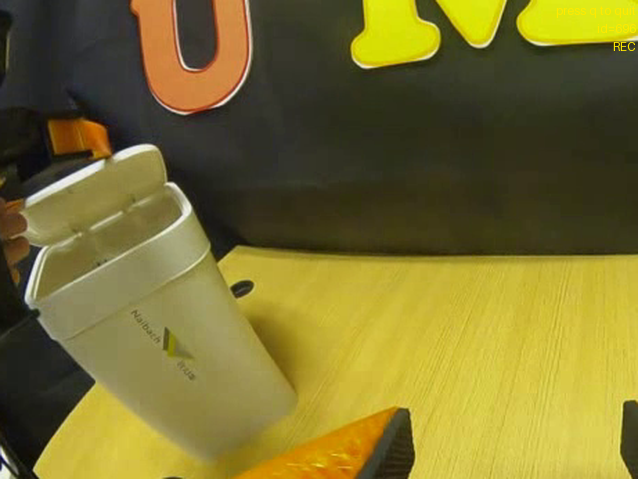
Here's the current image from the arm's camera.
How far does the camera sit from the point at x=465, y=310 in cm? 56.5
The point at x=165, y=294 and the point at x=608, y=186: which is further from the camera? point at x=608, y=186
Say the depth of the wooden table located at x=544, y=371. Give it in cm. 42.3
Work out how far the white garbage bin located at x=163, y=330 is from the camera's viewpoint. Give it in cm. 40.9
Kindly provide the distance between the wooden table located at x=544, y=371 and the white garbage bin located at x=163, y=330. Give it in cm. 40.3
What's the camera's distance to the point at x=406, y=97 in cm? 52.9
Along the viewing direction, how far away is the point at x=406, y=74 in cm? 51.0
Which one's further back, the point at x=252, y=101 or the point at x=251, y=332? point at x=252, y=101
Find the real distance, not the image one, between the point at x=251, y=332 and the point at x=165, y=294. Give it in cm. 12.1
